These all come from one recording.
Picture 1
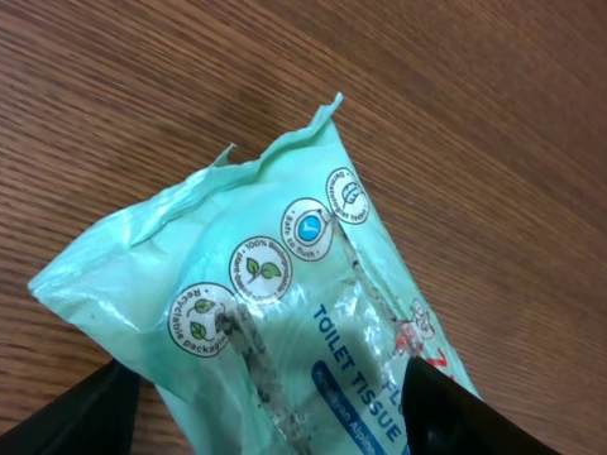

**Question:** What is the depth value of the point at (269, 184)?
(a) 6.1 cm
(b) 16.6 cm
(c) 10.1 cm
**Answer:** c

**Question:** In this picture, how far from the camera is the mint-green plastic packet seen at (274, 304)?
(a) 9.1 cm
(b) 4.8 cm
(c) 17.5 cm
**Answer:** a

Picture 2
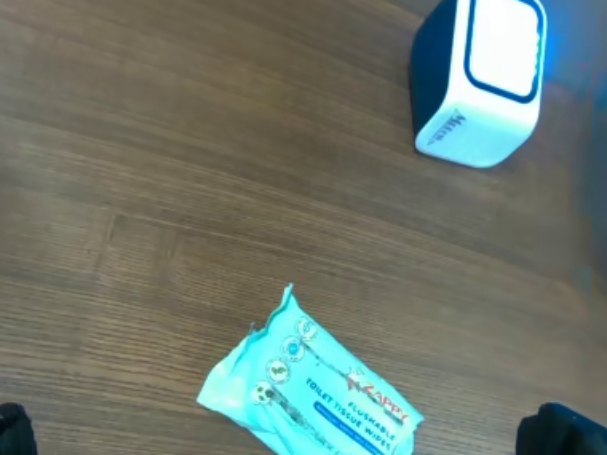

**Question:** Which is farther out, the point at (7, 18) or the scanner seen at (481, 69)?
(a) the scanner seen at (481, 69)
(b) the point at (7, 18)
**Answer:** a

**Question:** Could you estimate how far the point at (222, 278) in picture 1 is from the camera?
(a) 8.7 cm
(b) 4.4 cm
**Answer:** a

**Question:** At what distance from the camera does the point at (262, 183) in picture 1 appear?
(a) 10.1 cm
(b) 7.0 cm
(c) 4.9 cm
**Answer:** a

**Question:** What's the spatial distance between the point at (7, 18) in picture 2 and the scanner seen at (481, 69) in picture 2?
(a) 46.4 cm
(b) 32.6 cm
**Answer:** b

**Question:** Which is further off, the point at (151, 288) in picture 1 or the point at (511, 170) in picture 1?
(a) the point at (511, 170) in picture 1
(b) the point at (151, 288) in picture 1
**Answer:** a

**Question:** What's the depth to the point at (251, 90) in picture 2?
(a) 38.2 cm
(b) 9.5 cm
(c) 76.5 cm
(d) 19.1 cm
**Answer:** a

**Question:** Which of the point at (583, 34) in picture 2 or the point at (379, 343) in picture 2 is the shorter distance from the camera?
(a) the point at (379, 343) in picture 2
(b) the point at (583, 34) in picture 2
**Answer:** a

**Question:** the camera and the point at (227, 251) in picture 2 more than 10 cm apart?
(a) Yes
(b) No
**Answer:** a

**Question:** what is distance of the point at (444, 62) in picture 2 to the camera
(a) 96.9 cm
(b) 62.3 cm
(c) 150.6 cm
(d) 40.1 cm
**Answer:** d

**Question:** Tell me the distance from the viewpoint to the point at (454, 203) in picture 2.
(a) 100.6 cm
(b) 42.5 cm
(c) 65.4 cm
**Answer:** b

